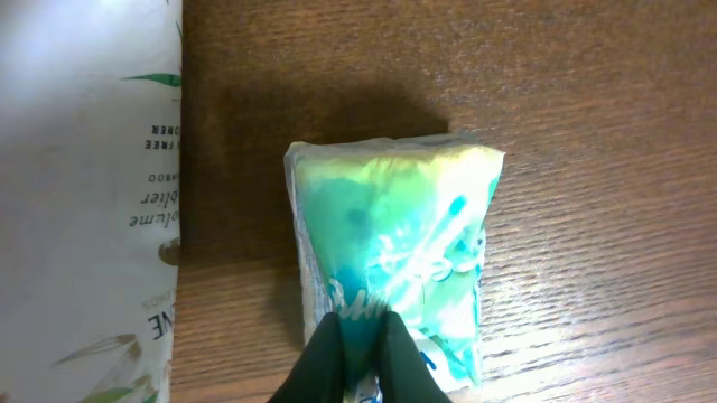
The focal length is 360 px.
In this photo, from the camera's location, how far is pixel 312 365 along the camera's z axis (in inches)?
2.63

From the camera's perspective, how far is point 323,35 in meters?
0.104

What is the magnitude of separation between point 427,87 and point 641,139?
0.077 m

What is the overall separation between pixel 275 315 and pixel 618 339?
0.421 ft

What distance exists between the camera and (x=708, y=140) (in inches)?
4.88

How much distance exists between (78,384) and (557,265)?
0.449 feet

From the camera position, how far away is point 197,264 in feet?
0.372

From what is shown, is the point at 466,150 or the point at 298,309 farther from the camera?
the point at 298,309

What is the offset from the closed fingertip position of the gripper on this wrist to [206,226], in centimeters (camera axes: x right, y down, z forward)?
(-4.5, -2.7, 1.7)

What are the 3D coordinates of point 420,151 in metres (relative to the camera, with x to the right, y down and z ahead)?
(0.015, -0.011, 0.083)

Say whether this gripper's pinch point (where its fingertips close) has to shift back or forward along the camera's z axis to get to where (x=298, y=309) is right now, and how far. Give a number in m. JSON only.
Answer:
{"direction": "forward", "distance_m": 0.025}

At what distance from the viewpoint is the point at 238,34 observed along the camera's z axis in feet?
0.334

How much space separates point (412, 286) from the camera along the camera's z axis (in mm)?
88

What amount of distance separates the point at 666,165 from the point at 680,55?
36 millimetres

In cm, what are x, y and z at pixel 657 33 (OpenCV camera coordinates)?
(9.6, -5.3, 11.5)

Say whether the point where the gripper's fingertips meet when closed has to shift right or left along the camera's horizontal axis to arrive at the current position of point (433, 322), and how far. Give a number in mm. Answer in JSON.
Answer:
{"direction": "right", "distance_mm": 20}

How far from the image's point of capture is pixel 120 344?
7.6 cm

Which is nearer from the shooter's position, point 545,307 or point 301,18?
point 301,18

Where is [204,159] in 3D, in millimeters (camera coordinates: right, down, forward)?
(-45, -12, 108)

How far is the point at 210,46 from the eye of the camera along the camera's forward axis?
102 mm

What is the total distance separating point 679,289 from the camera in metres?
0.135

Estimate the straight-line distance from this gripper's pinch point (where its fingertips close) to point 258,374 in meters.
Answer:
0.050

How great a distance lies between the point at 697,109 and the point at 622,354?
0.092 meters

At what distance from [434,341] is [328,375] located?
3.7 cm

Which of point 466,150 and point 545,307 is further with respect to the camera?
point 545,307

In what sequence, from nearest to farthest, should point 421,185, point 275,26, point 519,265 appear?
point 421,185
point 275,26
point 519,265

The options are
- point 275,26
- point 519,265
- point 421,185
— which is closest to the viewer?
point 421,185
